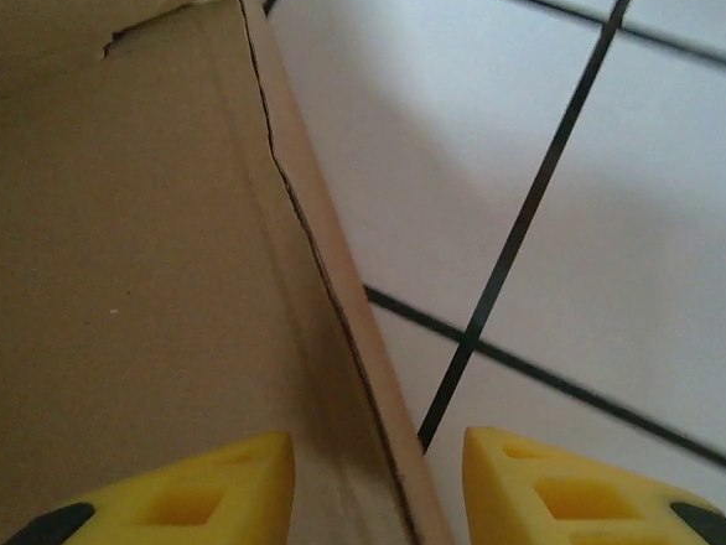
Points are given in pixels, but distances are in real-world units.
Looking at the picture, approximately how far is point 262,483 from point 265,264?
0.072m

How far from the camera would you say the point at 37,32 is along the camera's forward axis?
14.2cm

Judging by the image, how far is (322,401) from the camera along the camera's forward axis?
4.97 inches

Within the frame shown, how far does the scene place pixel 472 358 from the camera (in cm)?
12.7

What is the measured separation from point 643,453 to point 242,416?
0.101m

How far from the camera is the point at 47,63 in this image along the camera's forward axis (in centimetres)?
14.9

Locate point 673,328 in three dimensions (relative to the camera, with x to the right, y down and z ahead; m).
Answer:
(0.079, 0.014, 0.122)

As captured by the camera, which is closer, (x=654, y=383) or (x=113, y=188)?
(x=654, y=383)

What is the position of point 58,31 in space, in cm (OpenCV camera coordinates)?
(-9.0, -7.1, 14.4)

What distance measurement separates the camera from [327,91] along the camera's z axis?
0.147 meters

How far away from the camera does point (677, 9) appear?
137 millimetres

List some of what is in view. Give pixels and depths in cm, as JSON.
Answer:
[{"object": "folded cardboard wall", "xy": [120, 281], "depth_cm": 13.5}]

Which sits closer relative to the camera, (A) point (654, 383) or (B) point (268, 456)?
(B) point (268, 456)

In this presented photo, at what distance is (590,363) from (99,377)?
12.9cm

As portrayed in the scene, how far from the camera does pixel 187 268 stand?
135 millimetres

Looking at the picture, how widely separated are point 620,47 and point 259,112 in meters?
0.105

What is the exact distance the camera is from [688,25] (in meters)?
0.136

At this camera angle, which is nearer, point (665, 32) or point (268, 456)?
point (268, 456)
